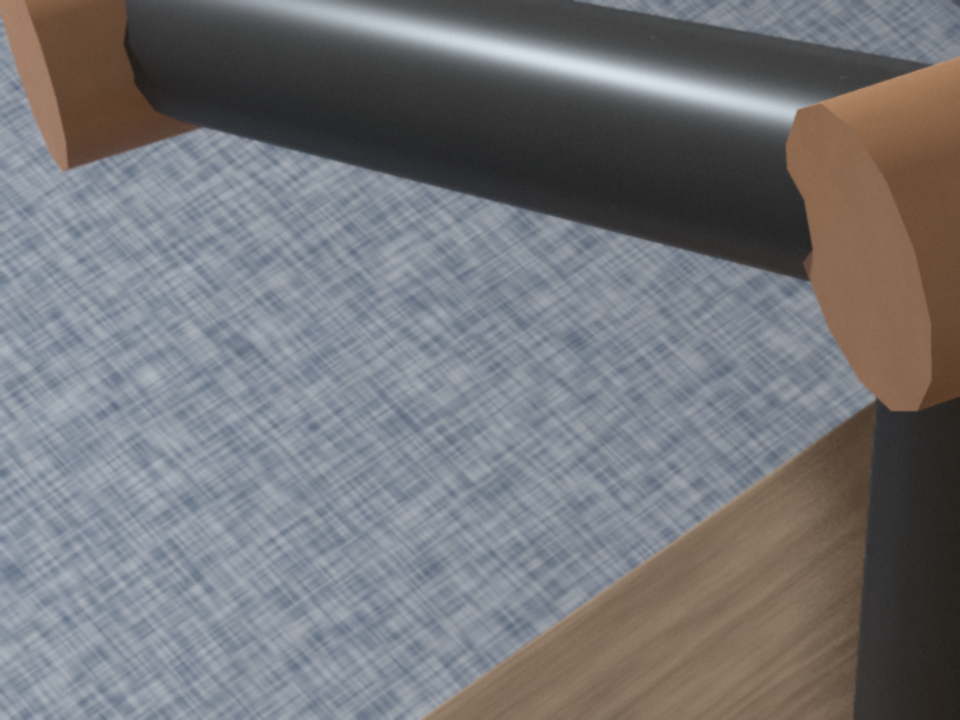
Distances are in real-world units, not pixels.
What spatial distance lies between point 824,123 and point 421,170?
7.64 inches

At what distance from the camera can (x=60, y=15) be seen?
3.462 ft

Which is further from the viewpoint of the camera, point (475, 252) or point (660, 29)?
point (475, 252)

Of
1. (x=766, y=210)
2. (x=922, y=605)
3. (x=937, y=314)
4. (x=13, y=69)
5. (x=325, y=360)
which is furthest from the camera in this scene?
(x=13, y=69)

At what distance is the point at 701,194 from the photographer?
0.860m

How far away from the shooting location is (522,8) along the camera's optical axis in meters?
0.935

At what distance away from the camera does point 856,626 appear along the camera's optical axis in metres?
1.244

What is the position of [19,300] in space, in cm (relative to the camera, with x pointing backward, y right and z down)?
(-236.4, -32.7, -4.2)

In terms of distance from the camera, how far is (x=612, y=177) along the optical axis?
0.887 meters

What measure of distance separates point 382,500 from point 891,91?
4.845ft

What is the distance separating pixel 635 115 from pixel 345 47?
0.127m

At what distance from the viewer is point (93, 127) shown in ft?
3.507

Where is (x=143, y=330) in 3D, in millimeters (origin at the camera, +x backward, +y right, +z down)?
(-2346, -237, -21)

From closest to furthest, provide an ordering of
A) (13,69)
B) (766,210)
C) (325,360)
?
(766,210), (325,360), (13,69)

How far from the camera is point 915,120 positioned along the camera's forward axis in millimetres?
782

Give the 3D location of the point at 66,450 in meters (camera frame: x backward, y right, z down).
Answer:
(-2.283, -0.283, 0.062)

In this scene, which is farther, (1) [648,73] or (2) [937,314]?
(1) [648,73]

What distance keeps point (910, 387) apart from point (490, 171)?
0.176 m

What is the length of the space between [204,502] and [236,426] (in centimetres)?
6.6

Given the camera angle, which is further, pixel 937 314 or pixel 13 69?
pixel 13 69

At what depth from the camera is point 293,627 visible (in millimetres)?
2192

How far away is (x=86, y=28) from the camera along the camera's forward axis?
105.5cm

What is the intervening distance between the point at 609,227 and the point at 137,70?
21.4 centimetres
